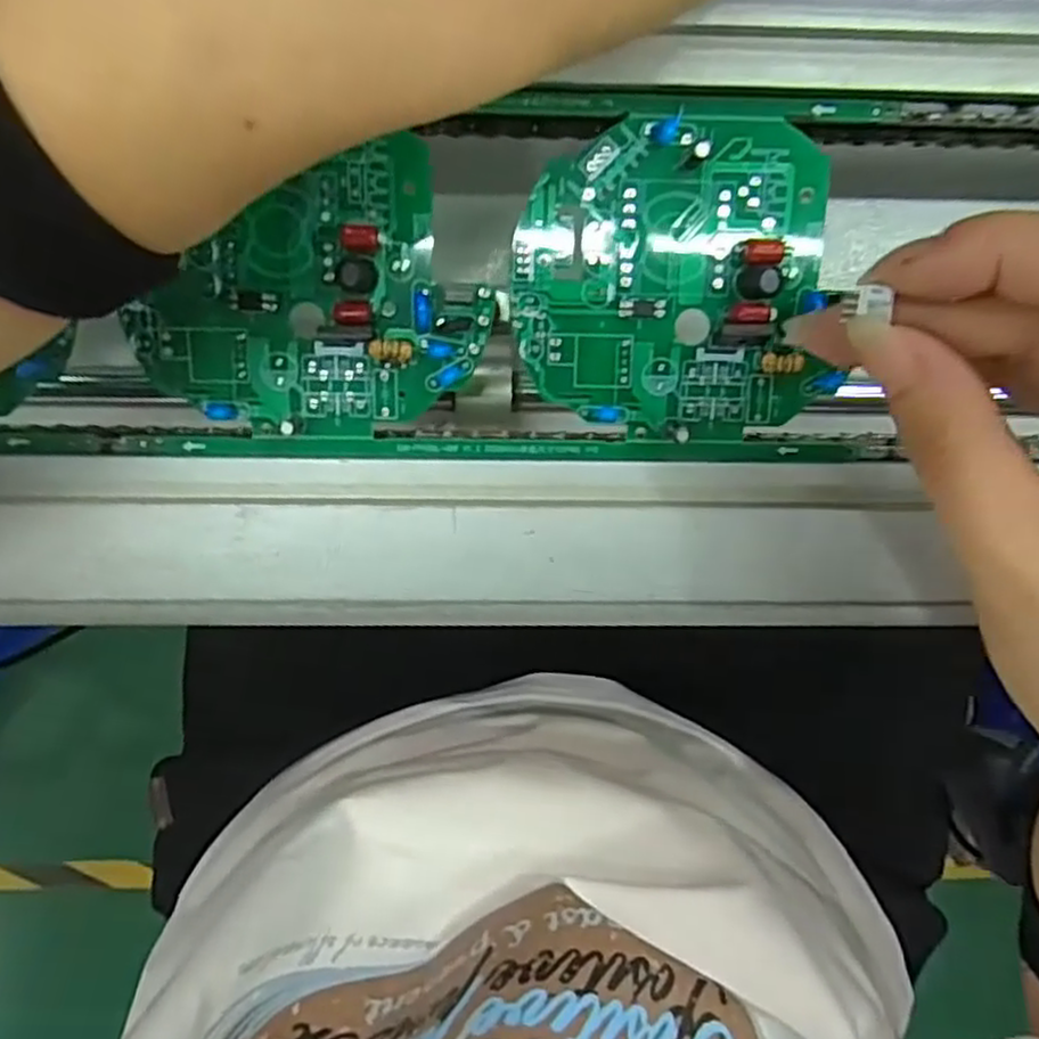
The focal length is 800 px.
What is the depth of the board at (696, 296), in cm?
21.4
